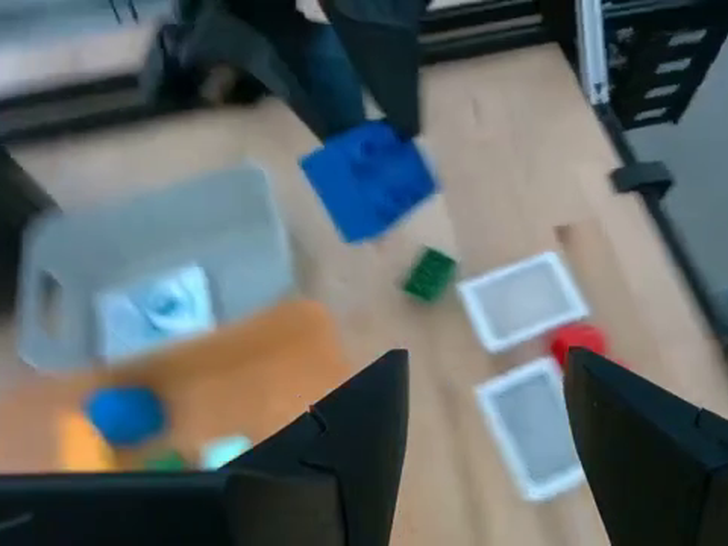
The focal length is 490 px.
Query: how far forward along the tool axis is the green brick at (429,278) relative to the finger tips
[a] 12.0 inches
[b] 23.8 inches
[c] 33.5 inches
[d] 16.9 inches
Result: [a]
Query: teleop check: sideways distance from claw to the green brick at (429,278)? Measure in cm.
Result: Left 1.9 centimetres.
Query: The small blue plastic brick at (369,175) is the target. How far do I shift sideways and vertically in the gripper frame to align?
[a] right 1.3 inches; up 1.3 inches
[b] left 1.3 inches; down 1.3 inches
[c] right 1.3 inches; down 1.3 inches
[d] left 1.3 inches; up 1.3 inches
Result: [d]
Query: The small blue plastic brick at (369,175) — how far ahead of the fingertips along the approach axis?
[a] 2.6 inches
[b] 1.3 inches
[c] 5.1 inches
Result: [a]
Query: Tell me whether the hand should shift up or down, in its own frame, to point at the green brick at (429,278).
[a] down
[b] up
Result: [a]
